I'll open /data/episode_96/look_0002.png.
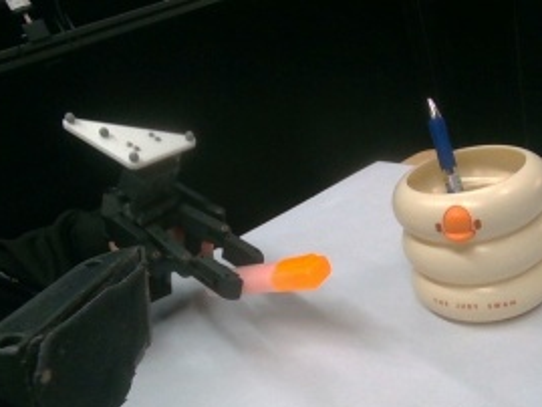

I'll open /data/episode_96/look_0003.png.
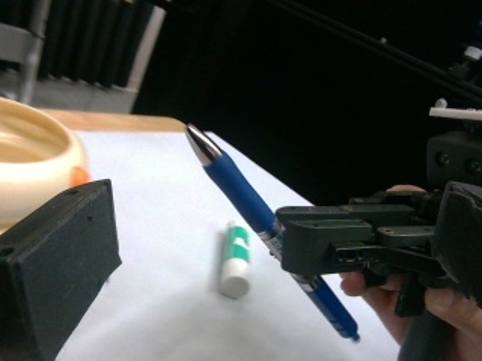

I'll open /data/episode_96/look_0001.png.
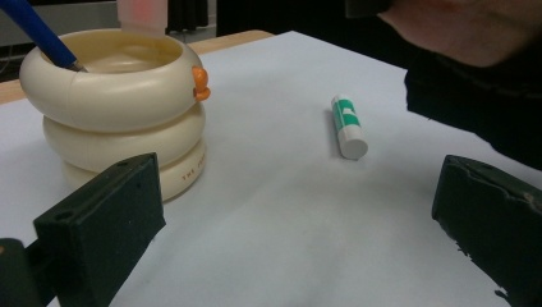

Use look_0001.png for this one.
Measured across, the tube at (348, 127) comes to 1.0in.
